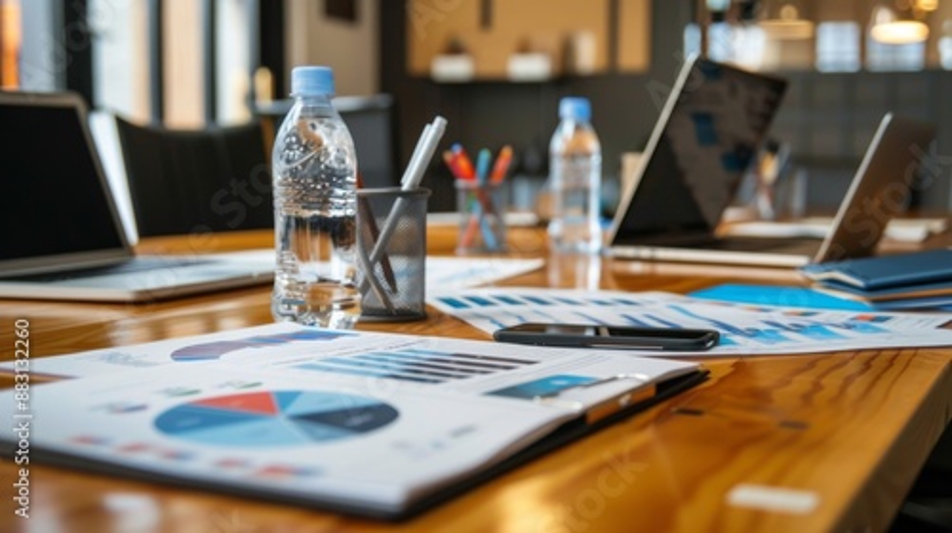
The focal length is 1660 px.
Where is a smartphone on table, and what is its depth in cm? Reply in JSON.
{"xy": [610, 337], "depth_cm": 108.9}
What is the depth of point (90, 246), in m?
1.546
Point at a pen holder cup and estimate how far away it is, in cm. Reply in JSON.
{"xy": [391, 254], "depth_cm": 122.5}
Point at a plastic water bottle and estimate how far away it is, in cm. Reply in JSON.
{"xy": [315, 208], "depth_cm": 128.3}
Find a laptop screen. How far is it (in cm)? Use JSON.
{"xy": [697, 153], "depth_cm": 181.2}
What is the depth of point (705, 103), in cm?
177.7
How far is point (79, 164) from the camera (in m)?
1.558
